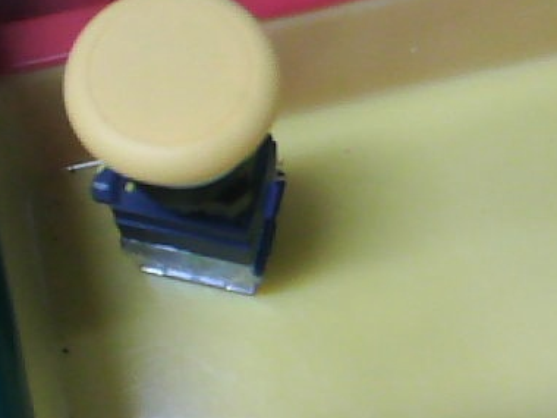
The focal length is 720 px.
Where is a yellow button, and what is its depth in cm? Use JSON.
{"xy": [172, 71], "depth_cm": 12.9}
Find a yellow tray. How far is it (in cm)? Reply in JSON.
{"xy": [500, 283], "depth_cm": 20.0}
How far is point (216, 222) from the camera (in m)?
0.16
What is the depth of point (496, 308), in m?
0.20
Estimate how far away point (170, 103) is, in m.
0.13
